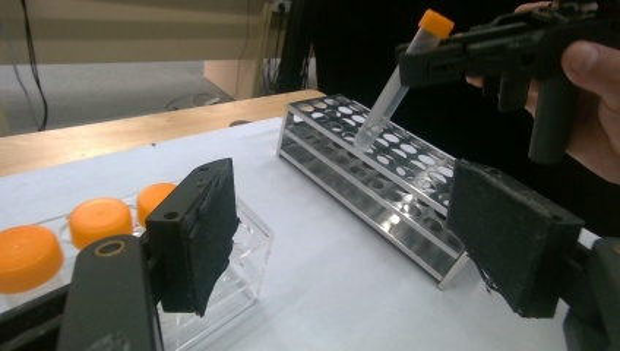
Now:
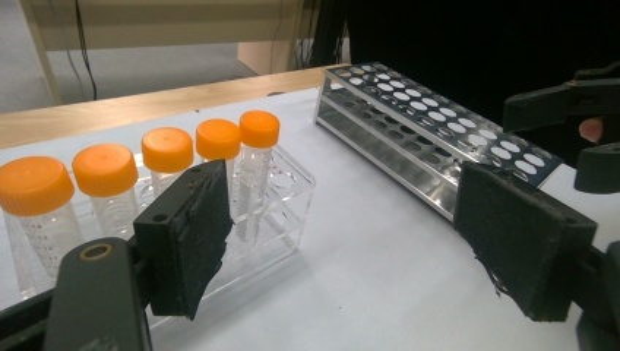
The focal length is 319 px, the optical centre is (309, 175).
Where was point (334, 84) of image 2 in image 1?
[296, 117]
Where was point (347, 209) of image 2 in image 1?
[309, 250]
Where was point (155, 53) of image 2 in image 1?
[116, 68]
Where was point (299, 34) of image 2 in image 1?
[266, 53]
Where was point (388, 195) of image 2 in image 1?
[351, 232]
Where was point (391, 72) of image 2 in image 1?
[353, 105]
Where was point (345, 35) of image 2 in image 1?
[312, 56]
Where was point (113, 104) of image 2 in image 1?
[59, 136]
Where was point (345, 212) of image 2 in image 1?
[308, 254]
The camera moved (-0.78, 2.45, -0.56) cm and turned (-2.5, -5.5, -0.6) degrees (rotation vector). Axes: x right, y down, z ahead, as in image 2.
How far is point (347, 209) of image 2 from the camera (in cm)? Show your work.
Match in image 1: (309, 250)
Lens distortion: small
Corrected for the turn = (309, 250) rotated by (2.5, 5.5, 0.6) degrees = (339, 236)
Parallax in y = 236 - 209 = 27 px
Pixels from centre = 236 - 175 = 61 px
Depth = (focal length × move down - pixels from centre × move ahead) / parallax = (319 × 2.45 - 61 × (-0.56)) / 27 = (781.55 - (-34.16)) / 27 = 815.71 / 27 = 30.2 cm
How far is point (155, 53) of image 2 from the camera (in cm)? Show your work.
Match in image 1: (116, 68)
Lens distortion: small
Corrected for the turn = (116, 68) rotated by (2.5, 5.5, 0.6) degrees = (154, 56)
Parallax in y = 56 - 53 = 3 px, too small to triangulate
Depth by eye ≈ 219.0 cm
